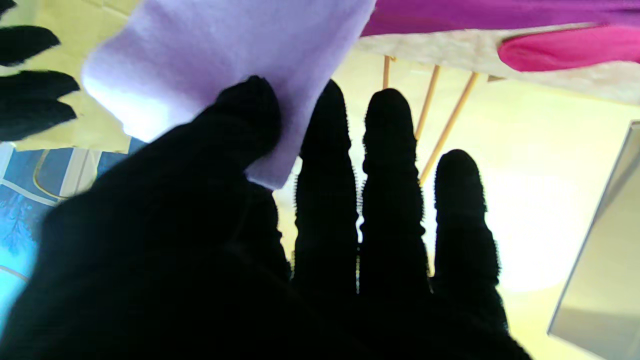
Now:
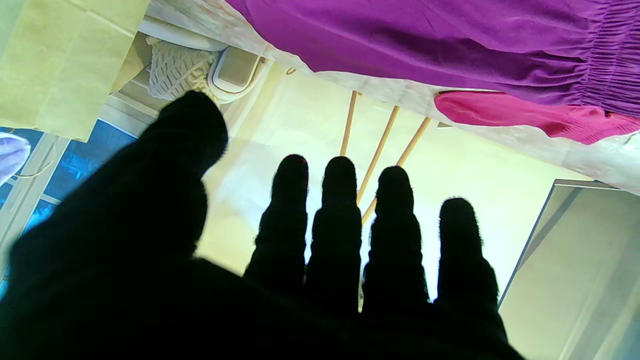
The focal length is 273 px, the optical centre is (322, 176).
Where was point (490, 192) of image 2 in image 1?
[557, 146]
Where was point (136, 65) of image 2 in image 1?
hidden
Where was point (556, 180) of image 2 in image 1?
[632, 122]
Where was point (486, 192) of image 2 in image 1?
[552, 147]
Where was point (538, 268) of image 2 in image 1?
[620, 221]
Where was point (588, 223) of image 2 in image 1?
out of view
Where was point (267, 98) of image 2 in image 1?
hidden
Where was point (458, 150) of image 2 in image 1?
[515, 104]
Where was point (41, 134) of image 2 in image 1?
[72, 150]
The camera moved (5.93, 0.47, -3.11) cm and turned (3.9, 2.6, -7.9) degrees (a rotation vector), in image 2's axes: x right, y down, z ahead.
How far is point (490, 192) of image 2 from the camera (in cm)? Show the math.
In image 1: (557, 146)
Lens distortion: small
Corrected for the turn = (557, 146) rotated by (-3.9, -2.6, 7.9) degrees = (537, 196)
Disparity in x = 537 - 490 = 47 px
Pixels from centre = 537 - 322 = 215 px
Depth = (focal length · move right - pixels from centre · move ahead) / disparity = (273 · 5.93 - 215 · (-3.11)) / 47 = (1618.89 - (-668.65)) / 47 = 2287.54 / 47 = 48.7 cm
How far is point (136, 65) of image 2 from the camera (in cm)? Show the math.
In image 1: hidden, so can't triangulate
Estimated depth ≈ 66.2 cm
